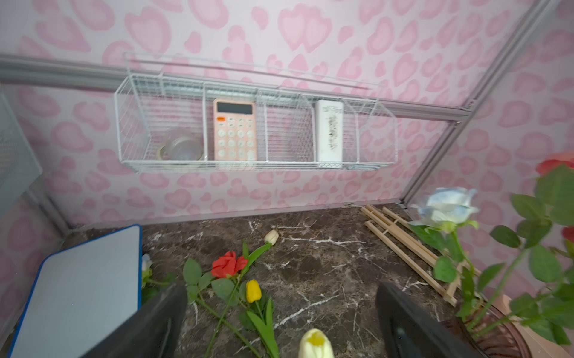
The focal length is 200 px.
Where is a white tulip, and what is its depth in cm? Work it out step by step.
Location: (314, 346)
Edges: (300, 343), (330, 343)
Span in the image = 330 - 300 = 30 px
Actual span ≈ 2.9 cm
Distance = focal length · actual span / span in the image = 200 · 2.9 / 30 = 19.3 cm
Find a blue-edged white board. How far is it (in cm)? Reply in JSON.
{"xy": [84, 299], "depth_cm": 42.3}
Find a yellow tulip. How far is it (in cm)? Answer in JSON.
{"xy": [254, 291], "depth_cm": 46.5}
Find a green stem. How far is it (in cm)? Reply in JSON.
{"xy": [202, 302], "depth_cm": 45.6}
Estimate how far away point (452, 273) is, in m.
0.296
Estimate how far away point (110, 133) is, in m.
0.456
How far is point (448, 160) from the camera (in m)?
0.742
